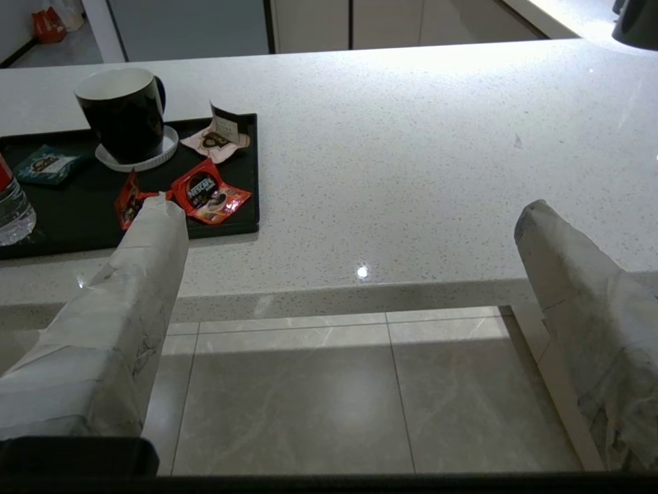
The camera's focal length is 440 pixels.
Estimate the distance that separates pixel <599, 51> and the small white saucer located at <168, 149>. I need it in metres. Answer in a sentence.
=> The real-world distance between pixel <599, 51> and the small white saucer located at <168, 149> is approximately 0.744 meters.
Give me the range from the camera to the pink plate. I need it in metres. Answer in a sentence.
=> I can't tell, because I don't see any pink plate.
